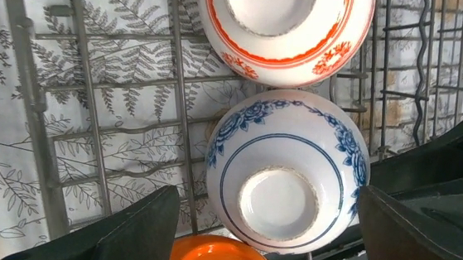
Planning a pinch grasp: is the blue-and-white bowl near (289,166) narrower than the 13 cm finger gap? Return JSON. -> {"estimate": true}
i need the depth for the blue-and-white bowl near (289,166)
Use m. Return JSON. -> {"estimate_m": 0.202}
